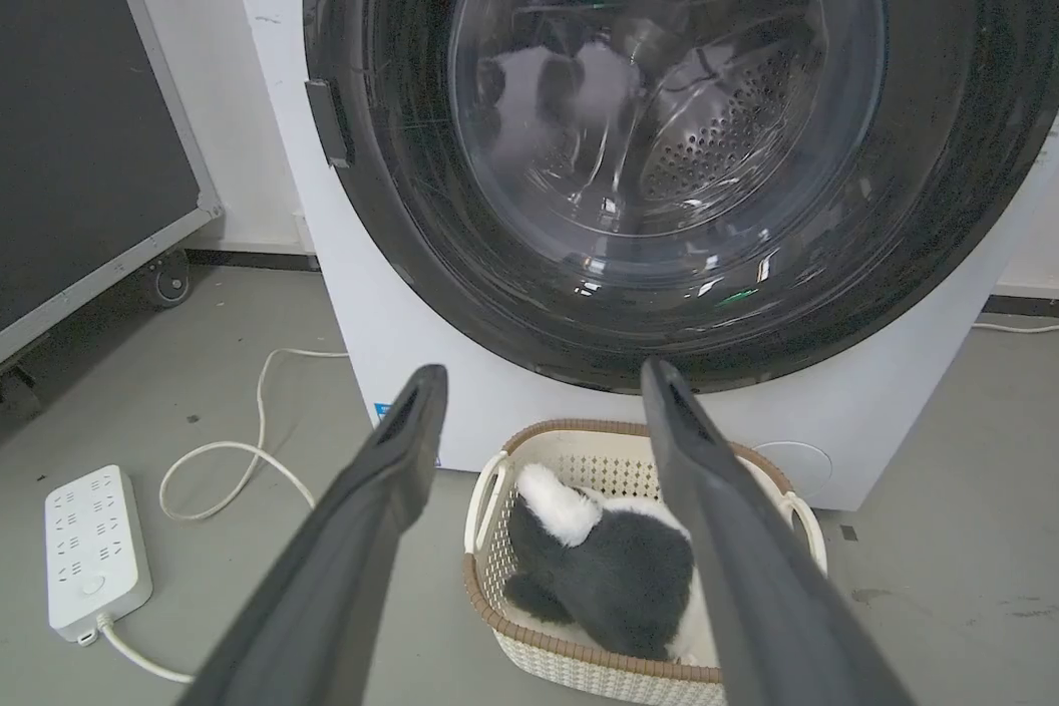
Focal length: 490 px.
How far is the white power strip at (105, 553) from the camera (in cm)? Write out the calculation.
Real size ≈ 11.3 cm
Endpoints: (47, 566), (143, 546)
Size in pixels = √((143 − 47)² + (566 − 546)²) = 98 px
Depth = focal length × real size / size in pixels = 490 × 11.3 / 98 = 56.5 cm
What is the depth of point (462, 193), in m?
0.405
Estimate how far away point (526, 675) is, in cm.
47.5
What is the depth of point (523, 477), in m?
0.488
